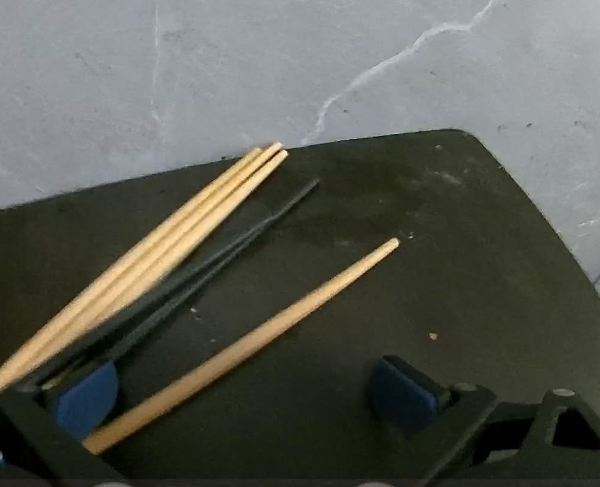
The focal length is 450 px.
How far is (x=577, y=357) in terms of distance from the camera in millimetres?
172

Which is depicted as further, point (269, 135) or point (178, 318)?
point (269, 135)

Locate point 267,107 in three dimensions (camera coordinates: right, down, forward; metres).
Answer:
(-0.016, -0.069, 0.221)

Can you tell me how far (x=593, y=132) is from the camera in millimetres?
322

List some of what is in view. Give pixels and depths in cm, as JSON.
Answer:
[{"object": "dark chopsticks", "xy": [214, 252], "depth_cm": 19.4}]

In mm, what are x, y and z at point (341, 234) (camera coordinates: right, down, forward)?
(19, -4, 208)

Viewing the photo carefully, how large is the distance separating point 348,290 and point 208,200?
7.6 cm

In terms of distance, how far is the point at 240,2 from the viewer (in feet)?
0.570

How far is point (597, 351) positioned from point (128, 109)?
25.0 centimetres

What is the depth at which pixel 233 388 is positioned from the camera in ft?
0.515

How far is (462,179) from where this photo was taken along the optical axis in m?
0.240

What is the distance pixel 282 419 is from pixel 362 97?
0.169 m

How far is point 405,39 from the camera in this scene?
0.700 ft

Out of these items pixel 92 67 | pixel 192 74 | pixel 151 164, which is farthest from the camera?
pixel 151 164

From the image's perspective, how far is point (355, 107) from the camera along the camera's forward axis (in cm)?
23.8

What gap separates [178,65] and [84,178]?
0.260 feet

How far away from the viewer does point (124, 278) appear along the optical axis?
175mm

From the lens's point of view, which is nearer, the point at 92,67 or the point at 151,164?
the point at 92,67
